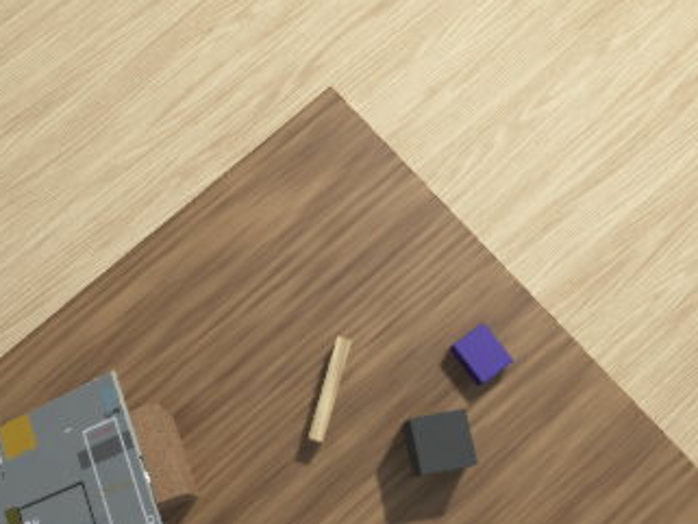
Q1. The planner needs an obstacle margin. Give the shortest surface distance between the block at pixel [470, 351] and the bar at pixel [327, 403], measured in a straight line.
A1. ~80 millimetres

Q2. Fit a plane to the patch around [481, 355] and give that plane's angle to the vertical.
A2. ~89°

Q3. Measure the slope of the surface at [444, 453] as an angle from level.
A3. ~0°

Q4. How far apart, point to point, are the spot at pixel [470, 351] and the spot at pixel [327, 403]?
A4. ~122 millimetres

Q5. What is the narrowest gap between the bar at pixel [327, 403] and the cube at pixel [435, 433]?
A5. ~58 millimetres

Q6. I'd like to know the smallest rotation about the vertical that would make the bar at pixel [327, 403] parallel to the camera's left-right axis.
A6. ~74°

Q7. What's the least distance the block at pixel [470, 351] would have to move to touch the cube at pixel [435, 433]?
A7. ~30 millimetres

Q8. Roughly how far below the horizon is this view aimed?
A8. ~73°

